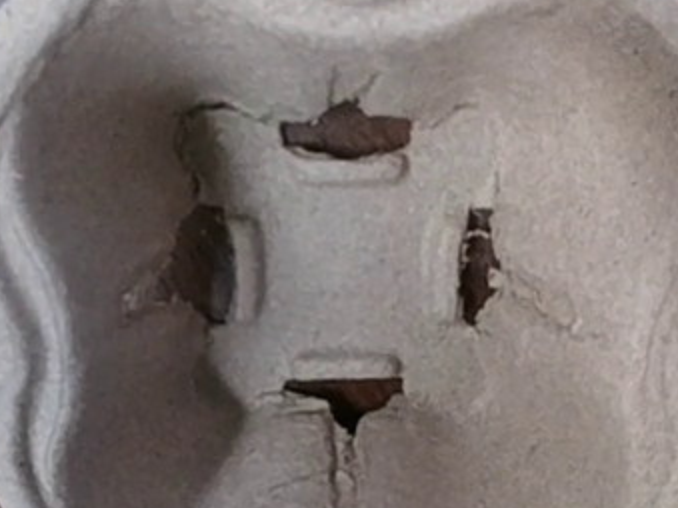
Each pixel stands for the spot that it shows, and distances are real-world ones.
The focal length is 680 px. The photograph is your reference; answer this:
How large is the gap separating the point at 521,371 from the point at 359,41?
6.0 centimetres

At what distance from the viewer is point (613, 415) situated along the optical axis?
8.6 centimetres

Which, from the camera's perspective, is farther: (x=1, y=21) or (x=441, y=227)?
(x=441, y=227)

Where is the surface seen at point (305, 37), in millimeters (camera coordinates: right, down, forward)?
(-3, -23, 71)

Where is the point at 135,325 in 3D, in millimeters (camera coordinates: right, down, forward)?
(-30, 10, 95)

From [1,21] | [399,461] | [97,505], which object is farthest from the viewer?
[399,461]

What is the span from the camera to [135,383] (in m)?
0.10

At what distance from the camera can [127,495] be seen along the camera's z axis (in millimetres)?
91

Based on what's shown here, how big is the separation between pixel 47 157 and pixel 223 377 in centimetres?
5.5

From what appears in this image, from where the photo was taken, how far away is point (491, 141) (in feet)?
0.35

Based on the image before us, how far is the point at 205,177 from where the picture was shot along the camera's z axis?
0.11 m

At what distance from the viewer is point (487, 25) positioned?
72 mm

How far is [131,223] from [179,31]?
0.03m

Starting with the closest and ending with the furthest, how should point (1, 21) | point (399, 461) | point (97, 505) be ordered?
point (1, 21) → point (97, 505) → point (399, 461)

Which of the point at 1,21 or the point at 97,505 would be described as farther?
the point at 97,505

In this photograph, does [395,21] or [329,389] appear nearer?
[395,21]

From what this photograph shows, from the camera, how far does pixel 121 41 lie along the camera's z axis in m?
0.07

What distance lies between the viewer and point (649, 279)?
81mm

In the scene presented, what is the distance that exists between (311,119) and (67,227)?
3.9cm

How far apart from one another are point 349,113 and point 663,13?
0.06m

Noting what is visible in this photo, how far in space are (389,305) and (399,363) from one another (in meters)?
0.01

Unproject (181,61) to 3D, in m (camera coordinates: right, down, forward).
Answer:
(-0.020, -0.025, 0.084)

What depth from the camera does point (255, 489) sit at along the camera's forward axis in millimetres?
102
